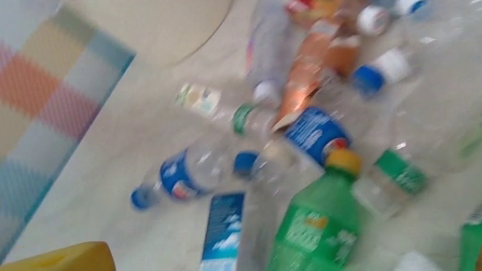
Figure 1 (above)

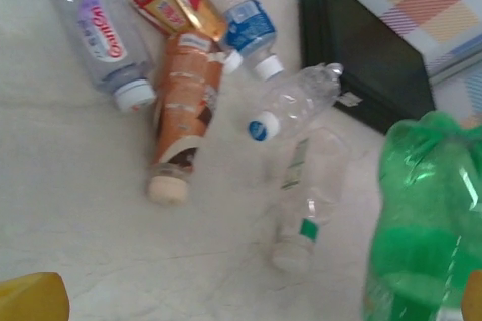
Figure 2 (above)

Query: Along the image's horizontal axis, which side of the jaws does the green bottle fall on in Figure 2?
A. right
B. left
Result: A
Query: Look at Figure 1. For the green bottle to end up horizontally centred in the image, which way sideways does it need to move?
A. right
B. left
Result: B
